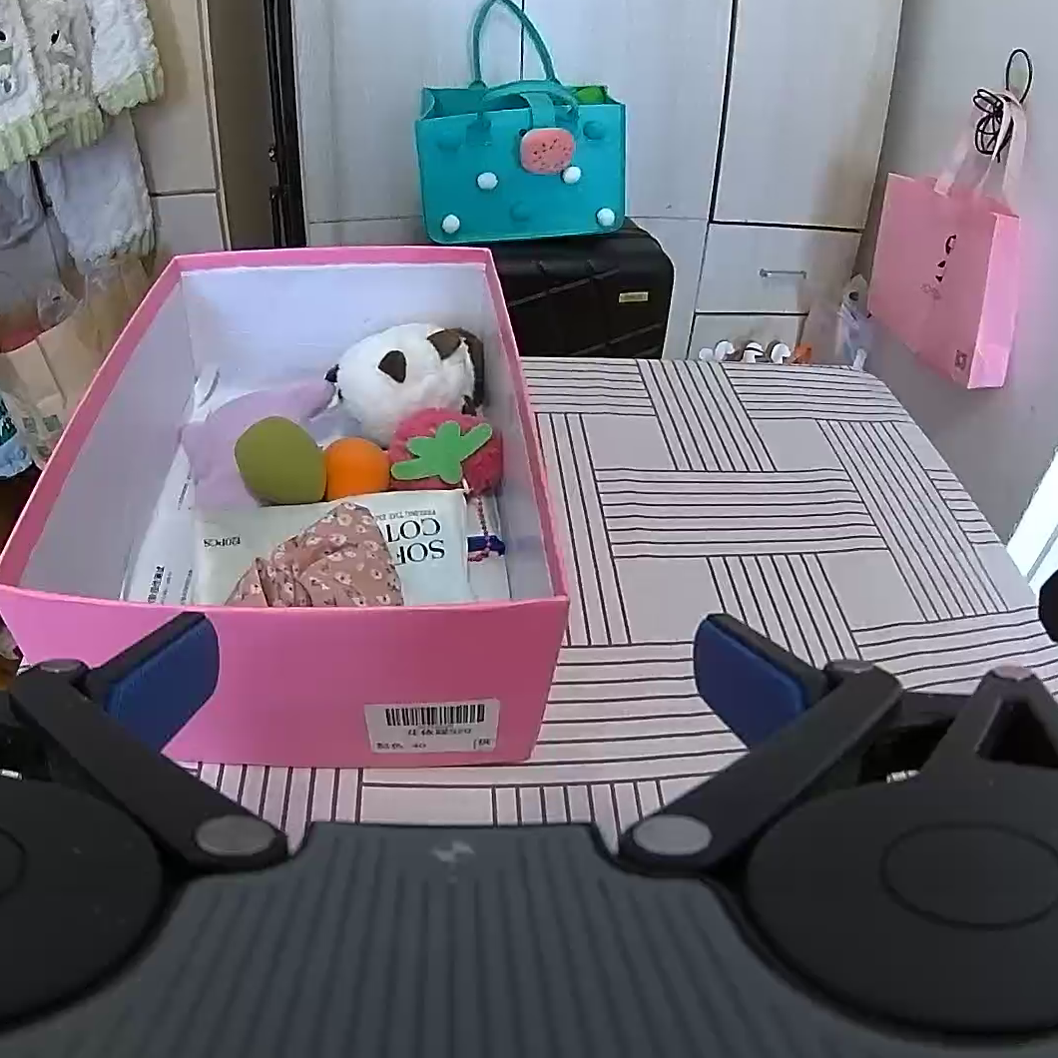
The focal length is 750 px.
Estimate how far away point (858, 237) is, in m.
1.24
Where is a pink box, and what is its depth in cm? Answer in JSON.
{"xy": [284, 691], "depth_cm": 25.1}
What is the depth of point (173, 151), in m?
1.18
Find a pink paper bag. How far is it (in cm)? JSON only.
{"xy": [942, 289], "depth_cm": 91.6}
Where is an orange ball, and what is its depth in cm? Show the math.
Location: (356, 464)
Endpoints: (324, 469), (389, 467)
Size in pixels = √((389 − 324)² + (469 − 467)²) = 65 px
Real size ≈ 3.3 cm
Distance from the camera = focal length × real size / size in pixels = 750 × 3.3 / 65 = 38.1 cm
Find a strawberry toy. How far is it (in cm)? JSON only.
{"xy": [448, 449], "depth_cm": 38.6}
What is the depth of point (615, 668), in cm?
33.7
